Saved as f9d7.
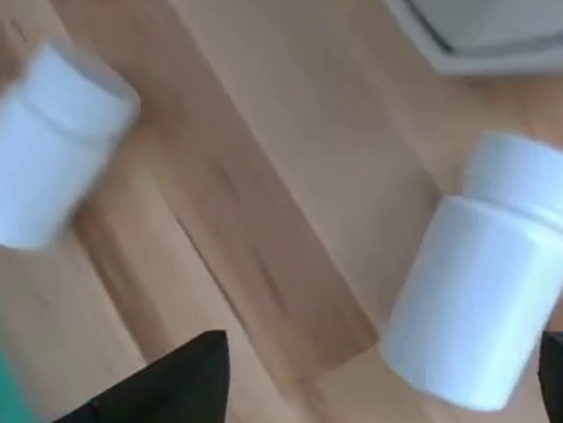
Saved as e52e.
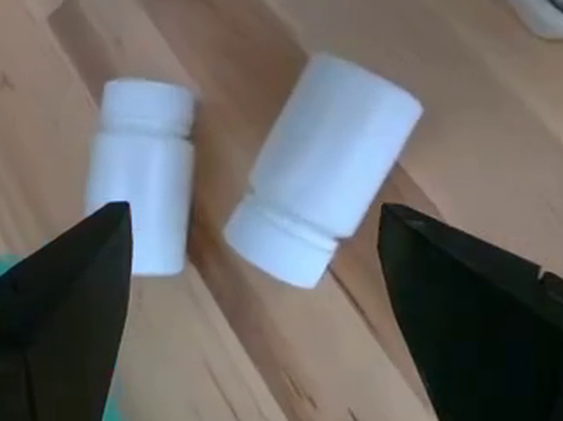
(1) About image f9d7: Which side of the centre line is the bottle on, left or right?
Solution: right
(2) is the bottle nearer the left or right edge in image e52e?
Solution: left
